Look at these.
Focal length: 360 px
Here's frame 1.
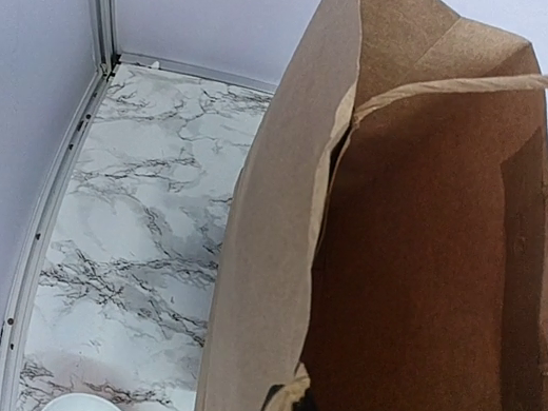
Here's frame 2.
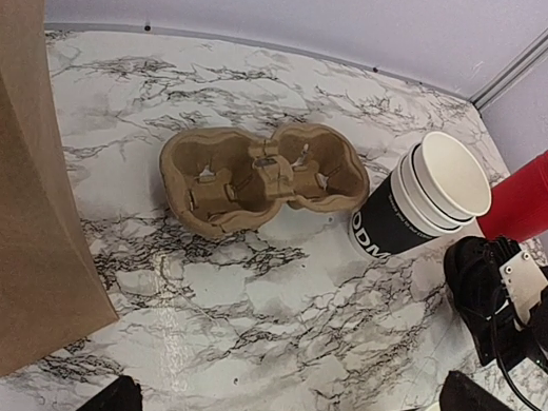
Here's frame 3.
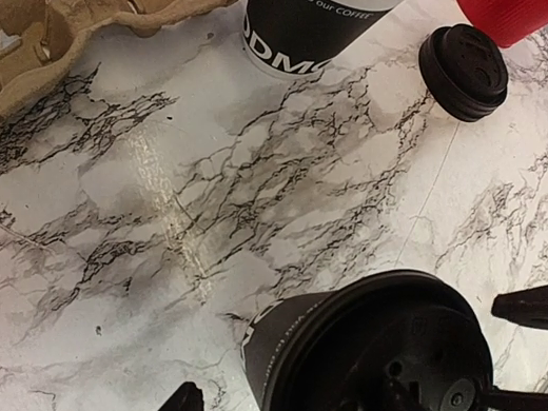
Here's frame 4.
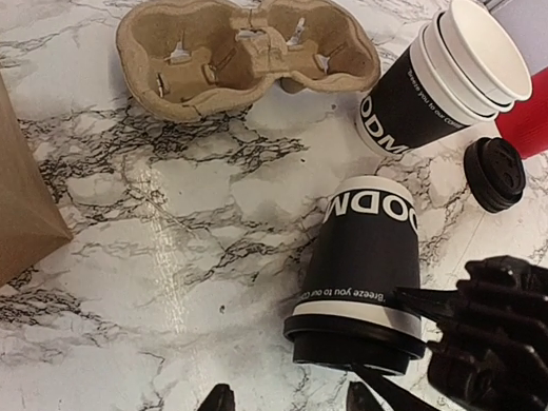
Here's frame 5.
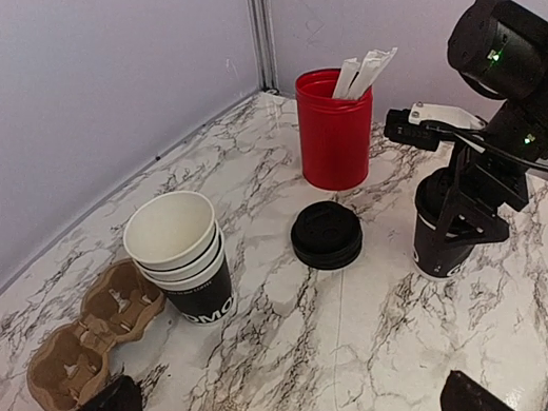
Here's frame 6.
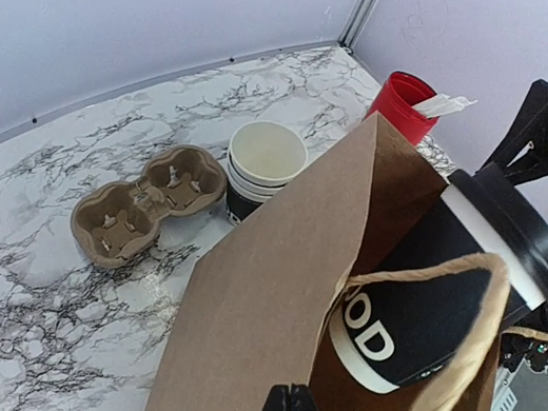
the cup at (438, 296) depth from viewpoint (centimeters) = 15
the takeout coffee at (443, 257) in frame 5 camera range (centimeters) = 35
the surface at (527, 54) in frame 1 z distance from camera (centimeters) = 15
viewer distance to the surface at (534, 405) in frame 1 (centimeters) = 11
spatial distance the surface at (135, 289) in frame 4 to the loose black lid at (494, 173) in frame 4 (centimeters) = 36
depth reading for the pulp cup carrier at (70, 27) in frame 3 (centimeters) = 16
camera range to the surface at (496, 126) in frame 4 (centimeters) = 43
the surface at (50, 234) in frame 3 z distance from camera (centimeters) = 18
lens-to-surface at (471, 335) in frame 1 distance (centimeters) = 16
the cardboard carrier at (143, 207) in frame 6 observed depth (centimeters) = 43
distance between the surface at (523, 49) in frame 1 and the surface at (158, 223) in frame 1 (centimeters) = 42
